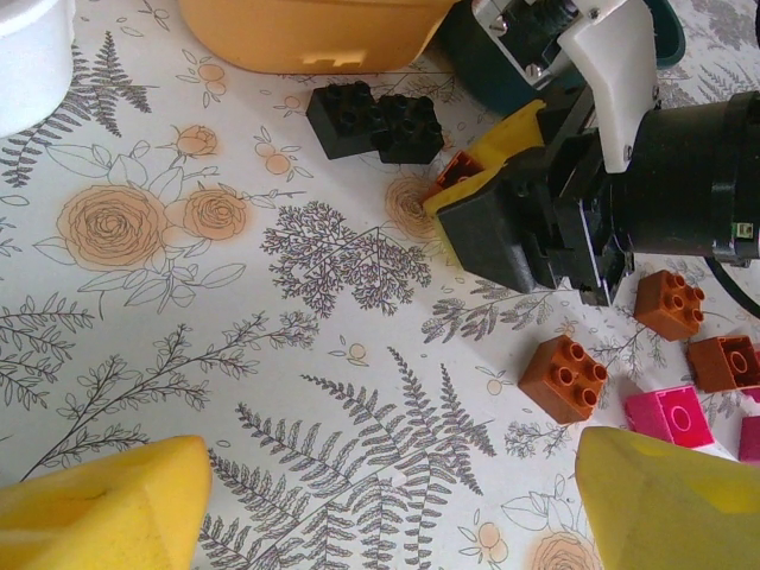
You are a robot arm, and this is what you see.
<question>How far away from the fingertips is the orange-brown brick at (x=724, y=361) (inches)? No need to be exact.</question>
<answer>10 inches</answer>
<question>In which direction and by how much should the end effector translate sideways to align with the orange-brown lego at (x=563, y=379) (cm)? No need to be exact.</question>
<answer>Right 9 centimetres</answer>
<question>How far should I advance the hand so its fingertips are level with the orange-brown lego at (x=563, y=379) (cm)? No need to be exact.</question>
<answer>12 centimetres</answer>
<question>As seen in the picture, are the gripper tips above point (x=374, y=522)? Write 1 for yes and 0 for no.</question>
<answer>1</answer>
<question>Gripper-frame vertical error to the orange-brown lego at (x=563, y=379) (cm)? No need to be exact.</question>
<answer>Down 7 centimetres</answer>
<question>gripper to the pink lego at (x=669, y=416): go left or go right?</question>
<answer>Right</answer>
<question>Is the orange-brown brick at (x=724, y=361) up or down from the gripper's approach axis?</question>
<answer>Down</answer>
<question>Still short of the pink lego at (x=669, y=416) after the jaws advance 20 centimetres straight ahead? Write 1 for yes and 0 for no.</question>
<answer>0</answer>
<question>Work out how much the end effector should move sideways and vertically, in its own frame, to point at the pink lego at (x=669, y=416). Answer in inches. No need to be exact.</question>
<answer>Right 6 inches, down 4 inches</answer>
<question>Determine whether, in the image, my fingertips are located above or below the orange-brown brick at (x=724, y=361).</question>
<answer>Below</answer>
